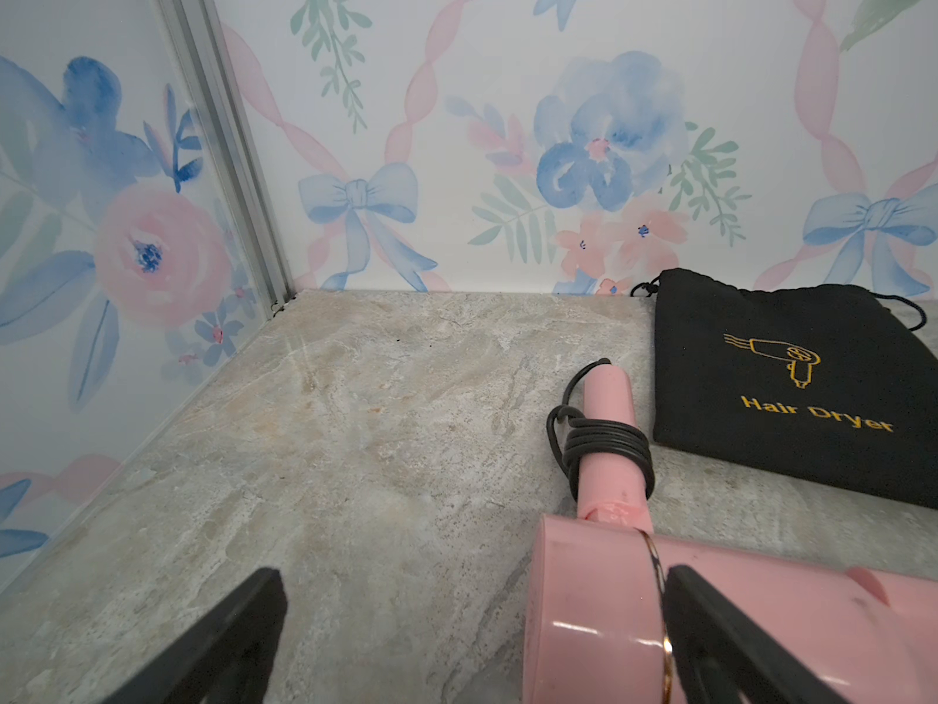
Shifting the gripper to the camera's left: is that moving closer to the pink hair dryer at (899,639)?
Answer:
no
Suppose the wrist-camera picture is spun 180 degrees. Of the black back pouch at (801,387) or the pink hair dryer at (899,639), which ends up closer to the image's top?
Answer:
the pink hair dryer
If this picture were projected onto a translucent screen, which side would the black back pouch at (801,387) be on for someone watching from behind it: right or left?
Answer:
left
Before grasping, the arm should get the pink hair dryer at (899,639) into the image centre. Should the camera yaw left or right?
Answer:
right
